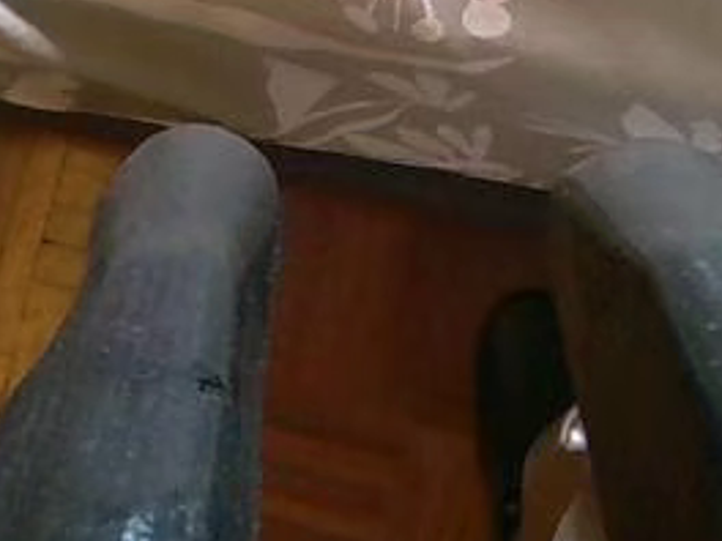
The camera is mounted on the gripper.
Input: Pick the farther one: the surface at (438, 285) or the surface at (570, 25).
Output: surface at (438, 285)
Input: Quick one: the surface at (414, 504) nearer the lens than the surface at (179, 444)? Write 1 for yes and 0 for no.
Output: 0
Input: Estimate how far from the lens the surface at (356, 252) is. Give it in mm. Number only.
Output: 726
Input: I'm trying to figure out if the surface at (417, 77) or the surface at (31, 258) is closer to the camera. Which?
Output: surface at (417, 77)
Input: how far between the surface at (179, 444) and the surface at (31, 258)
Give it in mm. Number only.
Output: 690
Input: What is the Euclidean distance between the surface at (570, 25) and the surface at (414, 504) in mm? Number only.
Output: 482
